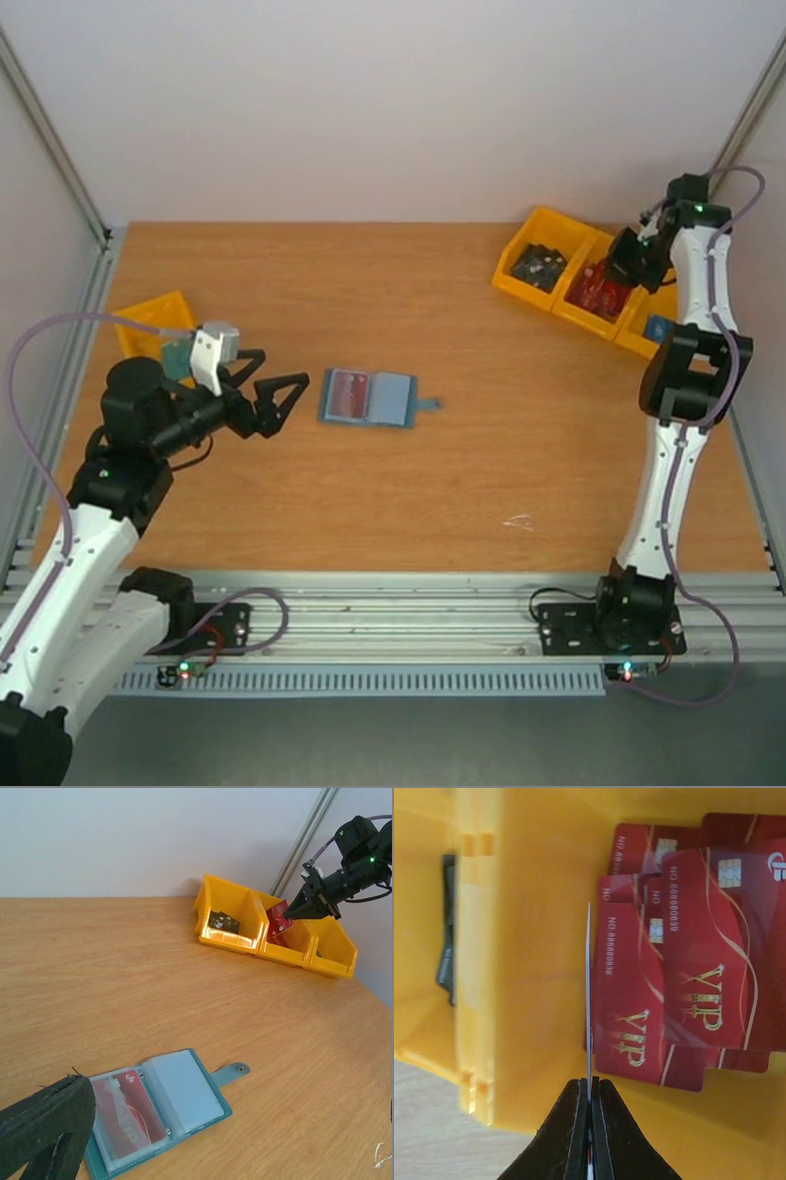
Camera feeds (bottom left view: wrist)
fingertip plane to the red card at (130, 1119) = 15.5 centimeters
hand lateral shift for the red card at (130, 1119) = 11.5 centimeters left
